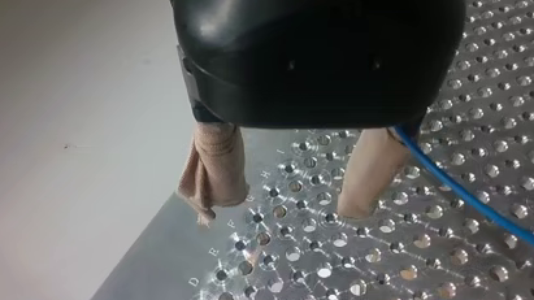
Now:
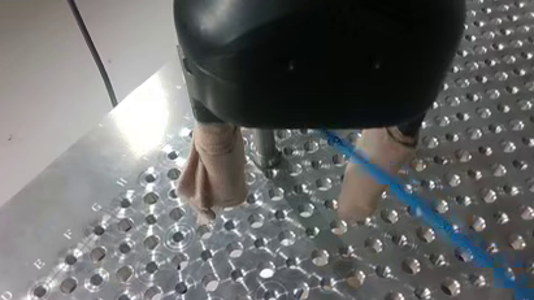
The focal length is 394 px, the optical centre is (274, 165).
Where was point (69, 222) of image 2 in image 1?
[229, 214]
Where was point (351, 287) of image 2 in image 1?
[506, 250]
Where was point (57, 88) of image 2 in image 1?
[103, 94]
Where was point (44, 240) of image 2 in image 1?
[212, 231]
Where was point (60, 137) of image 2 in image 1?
[113, 140]
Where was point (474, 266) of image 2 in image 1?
out of view
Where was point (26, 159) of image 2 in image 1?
[85, 164]
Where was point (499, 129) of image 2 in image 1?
out of view
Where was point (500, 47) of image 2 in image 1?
out of view
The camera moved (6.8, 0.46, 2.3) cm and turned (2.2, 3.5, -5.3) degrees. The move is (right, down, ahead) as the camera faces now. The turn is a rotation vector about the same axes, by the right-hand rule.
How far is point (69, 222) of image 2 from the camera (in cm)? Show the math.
Match in image 1: (229, 214)
Lens distortion: small
Corrected for the turn = (229, 214) rotated by (-2.2, -3.5, 5.3) degrees = (199, 224)
Disparity in x = 199 - 69 = 130 px
Pixels from centre = 199 - 274 = -75 px
Depth = (focal length * move right - pixels from centre * move ahead) / disparity = (394 * 6.8 - (-75) * 2.3) / 130 = (2679.2 - (-172.5)) / 130 = 2851.7 / 130 = 21.9 cm
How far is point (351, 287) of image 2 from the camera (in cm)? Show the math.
Match in image 1: (506, 250)
Lens distortion: small
Corrected for the turn = (506, 250) rotated by (-2.2, -3.5, 5.3) degrees = (468, 282)
Disparity in x = 468 - 351 = 117 px
Pixels from centre = 468 - 274 = 194 px
Depth = (focal length * move right - pixels from centre * move ahead) / disparity = (394 * 6.8 - 194 * 2.3) / 117 = (2679.2 - 446.2) / 117 = 2233 / 117 = 19.1 cm
